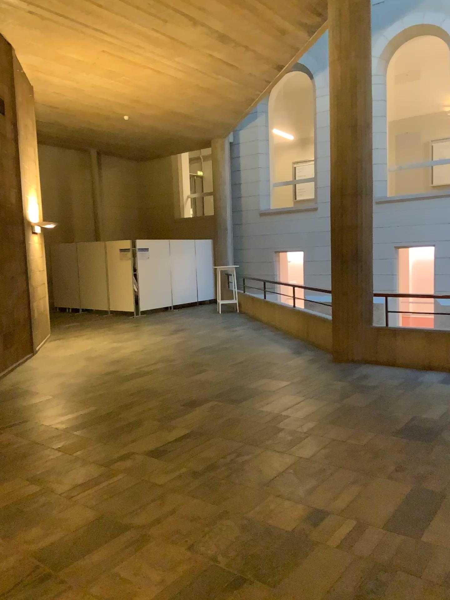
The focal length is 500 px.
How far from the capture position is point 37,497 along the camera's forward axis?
3189 millimetres

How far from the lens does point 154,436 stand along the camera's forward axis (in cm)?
416

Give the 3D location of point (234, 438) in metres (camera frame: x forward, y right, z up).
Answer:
(4.08, 0.08, -1.19)

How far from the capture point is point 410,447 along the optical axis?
12.4 ft

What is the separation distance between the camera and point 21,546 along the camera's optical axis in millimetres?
2652

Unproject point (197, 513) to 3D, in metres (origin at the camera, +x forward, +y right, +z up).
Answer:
(2.93, -0.16, -1.29)

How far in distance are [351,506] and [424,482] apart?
1.95 feet

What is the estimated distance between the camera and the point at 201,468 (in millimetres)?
3527

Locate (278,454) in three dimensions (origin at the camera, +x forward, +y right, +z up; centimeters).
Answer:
(373, 41, -121)

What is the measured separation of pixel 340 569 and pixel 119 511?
132cm

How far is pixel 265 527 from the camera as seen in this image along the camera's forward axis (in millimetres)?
2760

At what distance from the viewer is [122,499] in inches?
123

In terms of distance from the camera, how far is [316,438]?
402 centimetres

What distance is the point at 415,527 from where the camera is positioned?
2713 millimetres
